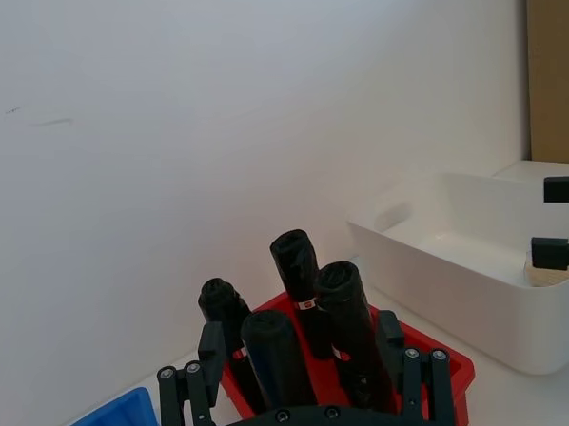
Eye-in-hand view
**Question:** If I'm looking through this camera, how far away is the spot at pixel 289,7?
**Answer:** 20.5 inches

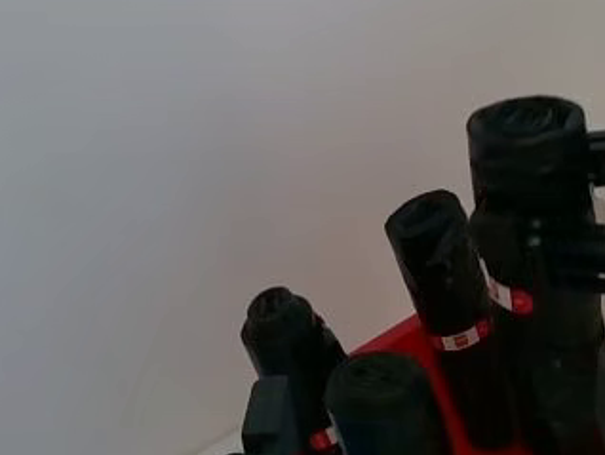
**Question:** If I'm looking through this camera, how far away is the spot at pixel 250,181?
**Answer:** 20.6 inches

